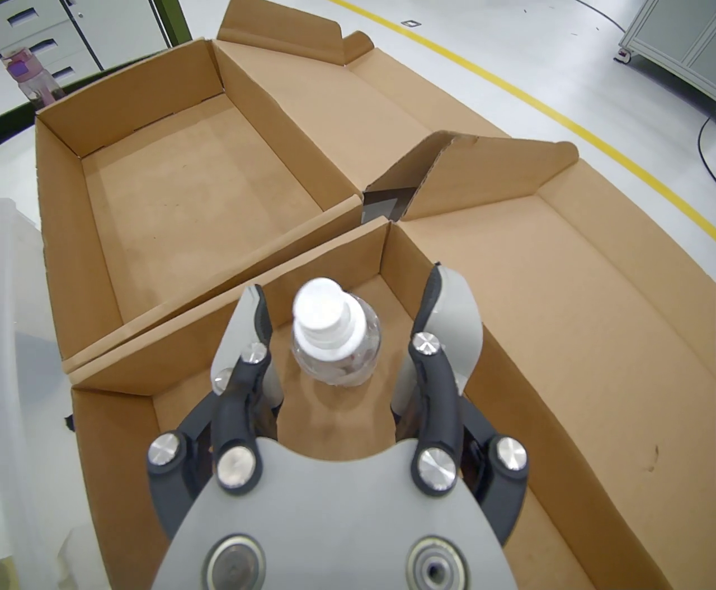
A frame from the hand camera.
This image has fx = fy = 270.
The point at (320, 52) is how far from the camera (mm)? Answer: Maybe 380 mm.
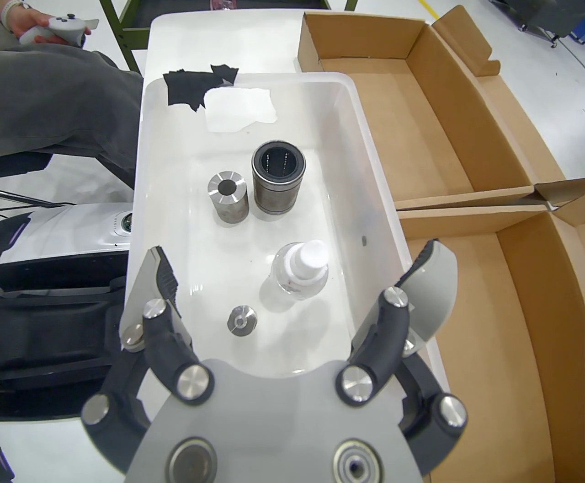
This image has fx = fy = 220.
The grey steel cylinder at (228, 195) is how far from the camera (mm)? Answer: Maybe 213 mm.
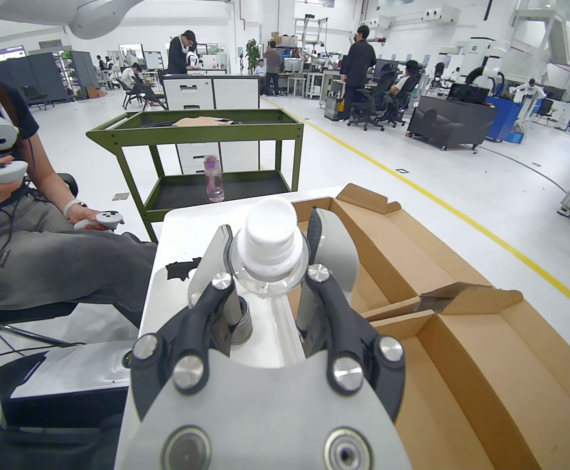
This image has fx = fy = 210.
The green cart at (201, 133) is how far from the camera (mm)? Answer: Maybe 724 mm.
